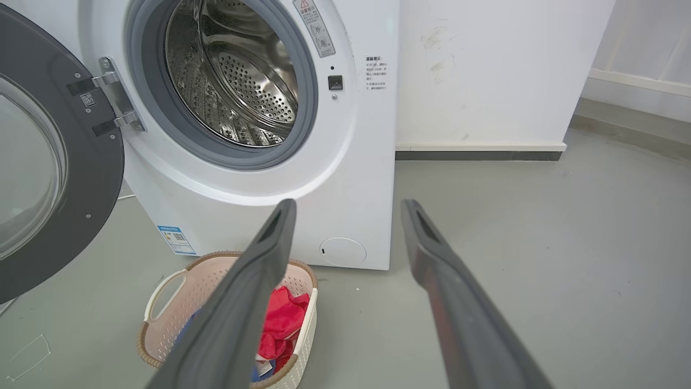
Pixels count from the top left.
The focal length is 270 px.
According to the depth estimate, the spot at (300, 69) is 42 cm from the camera.
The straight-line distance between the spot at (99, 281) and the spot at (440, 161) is 123 cm.
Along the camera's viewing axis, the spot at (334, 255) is 66 cm out.
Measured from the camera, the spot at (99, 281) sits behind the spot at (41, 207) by 33 cm.
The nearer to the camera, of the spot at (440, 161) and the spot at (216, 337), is the spot at (216, 337).
